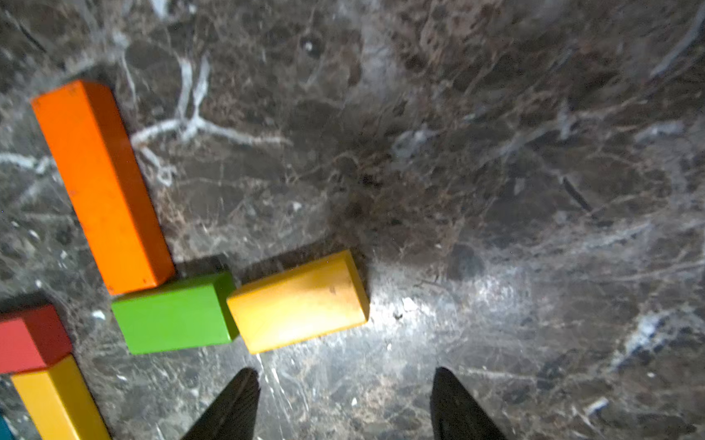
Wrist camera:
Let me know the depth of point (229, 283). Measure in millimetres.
Roughly 137mm from the viewpoint.
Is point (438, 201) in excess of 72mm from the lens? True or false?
true
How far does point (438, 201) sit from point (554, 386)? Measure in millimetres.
I get 98mm.
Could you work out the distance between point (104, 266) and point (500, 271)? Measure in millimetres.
I'd say 186mm.
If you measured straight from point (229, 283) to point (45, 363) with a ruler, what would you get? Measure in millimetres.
Estimated: 124mm.
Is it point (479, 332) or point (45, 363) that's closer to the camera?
That would be point (479, 332).
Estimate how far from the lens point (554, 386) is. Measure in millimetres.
Approximately 133mm.
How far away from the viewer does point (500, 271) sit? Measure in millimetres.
Depth: 123mm.
